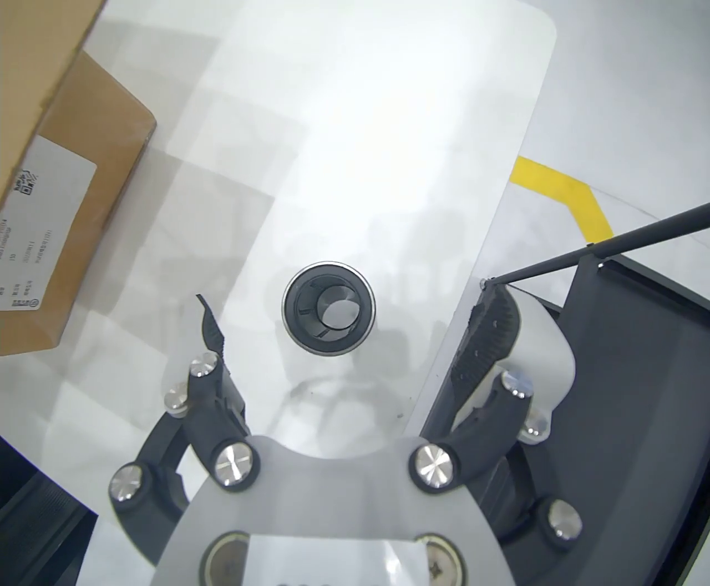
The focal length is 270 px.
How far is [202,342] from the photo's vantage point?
3.60 inches

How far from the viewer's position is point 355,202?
216 mm

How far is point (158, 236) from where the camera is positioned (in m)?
0.230

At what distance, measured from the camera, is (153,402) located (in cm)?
21.9

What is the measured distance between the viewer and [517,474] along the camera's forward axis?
0.225 ft

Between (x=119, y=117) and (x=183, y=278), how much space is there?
0.138m

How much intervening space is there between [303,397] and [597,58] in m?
1.503

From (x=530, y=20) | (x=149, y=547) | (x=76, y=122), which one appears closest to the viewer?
(x=149, y=547)

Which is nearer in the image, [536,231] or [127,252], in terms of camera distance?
[127,252]

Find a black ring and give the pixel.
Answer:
(329, 308)

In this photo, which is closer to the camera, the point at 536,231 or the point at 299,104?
the point at 299,104

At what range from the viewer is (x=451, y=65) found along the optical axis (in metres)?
0.217

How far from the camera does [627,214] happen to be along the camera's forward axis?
0.790 m

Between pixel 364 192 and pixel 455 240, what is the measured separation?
0.082 metres

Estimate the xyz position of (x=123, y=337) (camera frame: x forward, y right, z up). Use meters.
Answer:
(0.226, -0.191, -0.048)

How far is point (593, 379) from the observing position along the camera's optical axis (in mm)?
375

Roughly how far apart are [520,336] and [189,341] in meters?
0.108

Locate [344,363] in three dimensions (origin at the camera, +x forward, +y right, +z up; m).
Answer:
(0.208, 0.001, -0.063)

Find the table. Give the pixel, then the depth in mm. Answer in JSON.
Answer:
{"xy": [355, 139], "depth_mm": 220}
